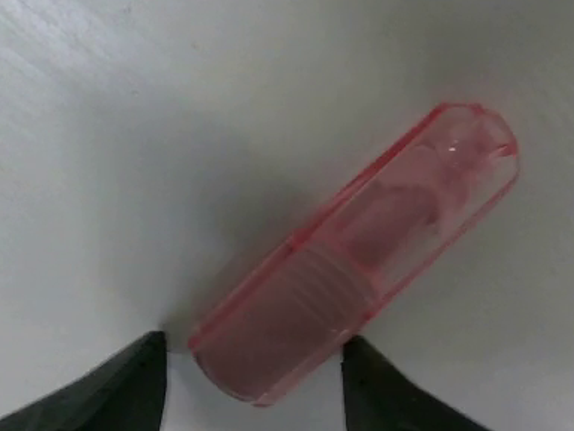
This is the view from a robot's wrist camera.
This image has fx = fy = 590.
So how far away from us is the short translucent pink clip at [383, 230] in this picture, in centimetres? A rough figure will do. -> 12 cm
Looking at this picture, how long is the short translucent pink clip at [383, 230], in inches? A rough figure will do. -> 3 in
